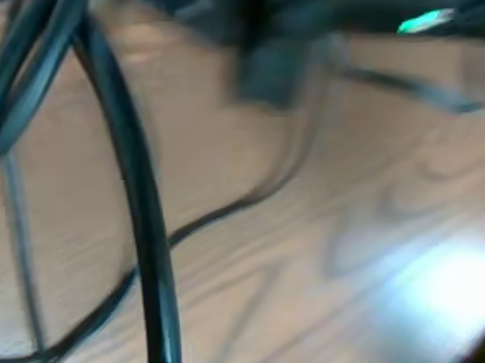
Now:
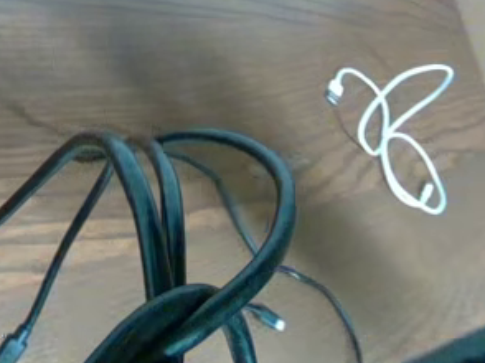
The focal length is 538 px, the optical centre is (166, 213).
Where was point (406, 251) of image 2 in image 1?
[413, 47]
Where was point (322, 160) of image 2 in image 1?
out of view
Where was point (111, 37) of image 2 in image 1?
out of view
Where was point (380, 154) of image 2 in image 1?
out of view
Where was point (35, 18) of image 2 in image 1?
out of view
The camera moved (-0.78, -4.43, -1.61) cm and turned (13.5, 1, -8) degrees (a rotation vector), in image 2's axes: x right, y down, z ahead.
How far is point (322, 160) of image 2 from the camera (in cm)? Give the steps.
Match in image 1: out of view, so can't triangulate
Estimated depth ≈ 54.1 cm
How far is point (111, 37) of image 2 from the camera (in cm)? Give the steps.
Match in image 1: out of view, so can't triangulate
Estimated depth ≈ 42.6 cm
